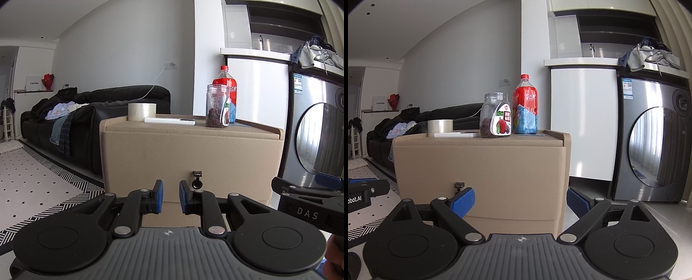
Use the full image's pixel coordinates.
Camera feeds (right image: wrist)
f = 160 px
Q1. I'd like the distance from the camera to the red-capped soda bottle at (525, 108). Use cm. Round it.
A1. approximately 52 cm

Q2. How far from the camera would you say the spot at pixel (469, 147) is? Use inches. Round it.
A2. approximately 12 in

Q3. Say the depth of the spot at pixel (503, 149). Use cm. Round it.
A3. approximately 30 cm

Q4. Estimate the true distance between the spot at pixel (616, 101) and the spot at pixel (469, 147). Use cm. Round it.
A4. approximately 95 cm

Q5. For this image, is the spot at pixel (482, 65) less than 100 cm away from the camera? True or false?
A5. false

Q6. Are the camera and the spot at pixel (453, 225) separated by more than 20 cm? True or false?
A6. false

